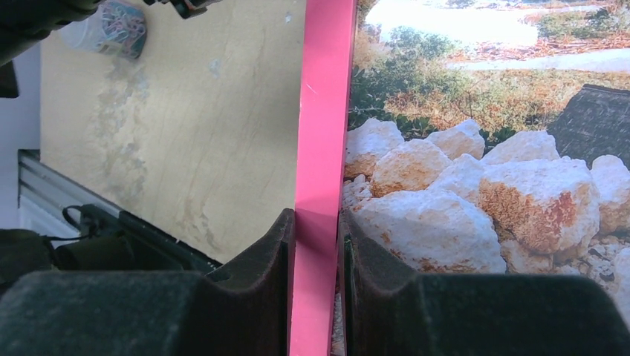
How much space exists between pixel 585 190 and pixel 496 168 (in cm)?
3.4

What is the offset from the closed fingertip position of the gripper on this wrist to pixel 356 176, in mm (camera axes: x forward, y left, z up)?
(8, -19, 19)

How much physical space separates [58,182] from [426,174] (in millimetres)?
520

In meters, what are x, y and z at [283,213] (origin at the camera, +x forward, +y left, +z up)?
(0.136, 0.016, -0.013)

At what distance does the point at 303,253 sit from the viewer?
0.498 feet

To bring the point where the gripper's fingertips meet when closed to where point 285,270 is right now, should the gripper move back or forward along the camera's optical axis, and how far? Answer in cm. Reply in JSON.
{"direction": "back", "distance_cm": 4.6}

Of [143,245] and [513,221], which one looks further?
[143,245]

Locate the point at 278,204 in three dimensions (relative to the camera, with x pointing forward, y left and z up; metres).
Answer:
(0.272, 0.036, -0.018)

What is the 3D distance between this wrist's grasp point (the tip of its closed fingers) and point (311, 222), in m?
0.004

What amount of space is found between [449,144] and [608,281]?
8.0cm

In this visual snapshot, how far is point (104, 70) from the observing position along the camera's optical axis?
37.4cm

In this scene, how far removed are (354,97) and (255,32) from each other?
0.152 metres

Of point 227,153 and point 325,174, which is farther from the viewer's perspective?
point 227,153

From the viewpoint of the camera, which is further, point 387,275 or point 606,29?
point 606,29

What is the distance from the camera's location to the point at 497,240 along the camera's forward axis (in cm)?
14.2

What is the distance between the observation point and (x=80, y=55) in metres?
0.395

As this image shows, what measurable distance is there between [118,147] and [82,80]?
109 mm

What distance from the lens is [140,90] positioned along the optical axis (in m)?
0.345

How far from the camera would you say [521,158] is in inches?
5.47

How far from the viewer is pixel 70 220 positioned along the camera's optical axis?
1.442ft

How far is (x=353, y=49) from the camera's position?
150 mm

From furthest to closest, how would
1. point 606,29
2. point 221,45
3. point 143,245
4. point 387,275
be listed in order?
1. point 143,245
2. point 221,45
3. point 606,29
4. point 387,275

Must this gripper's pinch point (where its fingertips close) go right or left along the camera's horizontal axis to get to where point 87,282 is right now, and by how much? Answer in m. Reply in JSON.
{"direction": "left", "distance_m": 0.023}

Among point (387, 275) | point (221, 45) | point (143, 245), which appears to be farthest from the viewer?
point (143, 245)

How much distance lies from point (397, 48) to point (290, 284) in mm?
116

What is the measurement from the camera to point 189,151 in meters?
0.319

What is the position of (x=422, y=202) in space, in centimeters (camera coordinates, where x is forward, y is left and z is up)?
(15.0, -4.7, -0.9)
